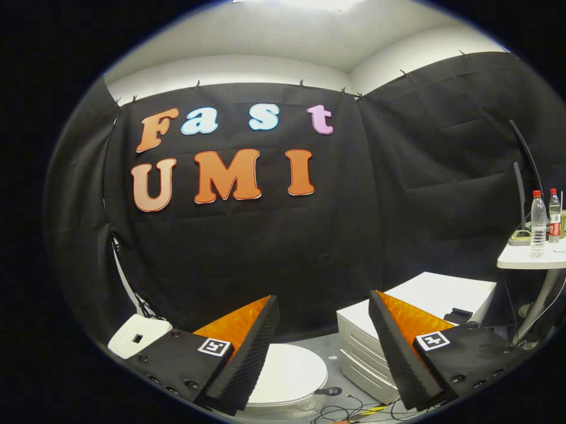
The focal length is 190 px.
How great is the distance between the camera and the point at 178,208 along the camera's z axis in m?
1.01

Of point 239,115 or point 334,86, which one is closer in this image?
point 239,115

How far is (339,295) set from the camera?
4.060 ft

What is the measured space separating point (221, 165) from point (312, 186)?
1.943 ft

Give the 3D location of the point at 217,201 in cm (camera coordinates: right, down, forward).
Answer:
(-37.9, -7.3, 107.4)

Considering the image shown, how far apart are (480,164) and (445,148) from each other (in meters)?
0.25

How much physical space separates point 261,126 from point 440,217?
1.30 meters

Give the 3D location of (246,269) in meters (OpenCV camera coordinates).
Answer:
(-0.232, 0.387, 1.099)

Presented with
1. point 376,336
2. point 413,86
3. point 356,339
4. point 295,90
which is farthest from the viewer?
point 295,90

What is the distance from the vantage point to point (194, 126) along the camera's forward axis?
1.05m

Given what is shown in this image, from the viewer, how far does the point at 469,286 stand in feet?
1.40

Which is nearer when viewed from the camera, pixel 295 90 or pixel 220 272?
pixel 220 272

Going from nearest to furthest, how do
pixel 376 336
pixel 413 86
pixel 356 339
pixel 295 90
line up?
1. pixel 376 336
2. pixel 356 339
3. pixel 413 86
4. pixel 295 90

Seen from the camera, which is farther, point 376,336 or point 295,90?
point 295,90

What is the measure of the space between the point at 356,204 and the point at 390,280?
0.74 m

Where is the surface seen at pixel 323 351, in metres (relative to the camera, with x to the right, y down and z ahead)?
(0.242, 1.252, 1.103)

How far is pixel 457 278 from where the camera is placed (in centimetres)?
53.1

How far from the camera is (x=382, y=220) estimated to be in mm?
1293

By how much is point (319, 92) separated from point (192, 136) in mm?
1081

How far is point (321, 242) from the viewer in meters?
1.21

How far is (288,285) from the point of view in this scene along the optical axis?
1.16 metres

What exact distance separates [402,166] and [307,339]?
5.605 feet

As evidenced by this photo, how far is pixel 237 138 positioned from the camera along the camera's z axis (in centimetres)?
112.1
